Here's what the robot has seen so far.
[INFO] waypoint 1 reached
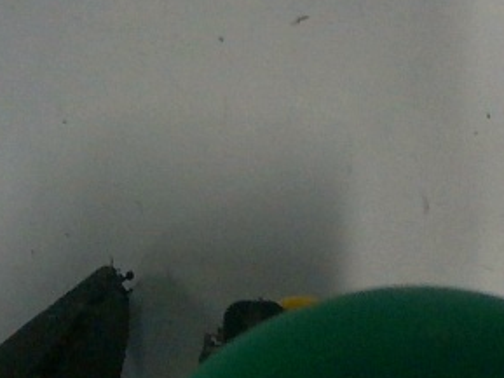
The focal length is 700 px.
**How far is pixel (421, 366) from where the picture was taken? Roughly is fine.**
I'd say 6 centimetres.

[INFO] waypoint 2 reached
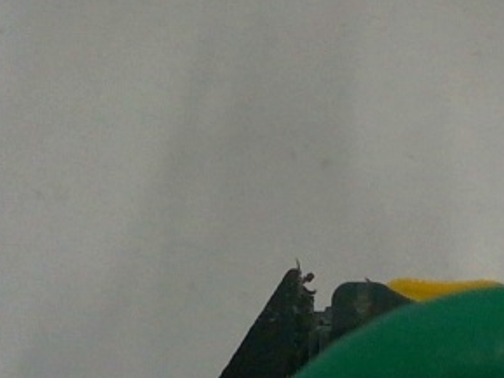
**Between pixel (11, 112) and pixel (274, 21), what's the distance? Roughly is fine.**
Best guess: 12 centimetres.

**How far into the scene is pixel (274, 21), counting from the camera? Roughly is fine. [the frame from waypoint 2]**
Pixel (274, 21) sits about 32 centimetres away.

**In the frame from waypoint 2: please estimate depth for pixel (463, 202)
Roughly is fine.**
Looks like 26 centimetres.

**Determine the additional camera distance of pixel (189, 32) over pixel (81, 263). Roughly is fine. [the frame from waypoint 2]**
Around 6 centimetres deeper.

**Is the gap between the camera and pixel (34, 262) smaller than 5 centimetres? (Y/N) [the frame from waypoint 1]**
N.

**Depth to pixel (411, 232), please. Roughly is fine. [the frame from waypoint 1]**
It's roughly 11 centimetres from the lens.

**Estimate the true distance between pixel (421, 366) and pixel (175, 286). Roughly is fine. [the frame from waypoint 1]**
Around 5 centimetres.

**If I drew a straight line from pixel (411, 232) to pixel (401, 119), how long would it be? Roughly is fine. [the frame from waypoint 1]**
roughly 2 centimetres

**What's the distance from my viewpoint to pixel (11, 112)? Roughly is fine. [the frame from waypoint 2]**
That's 30 centimetres.

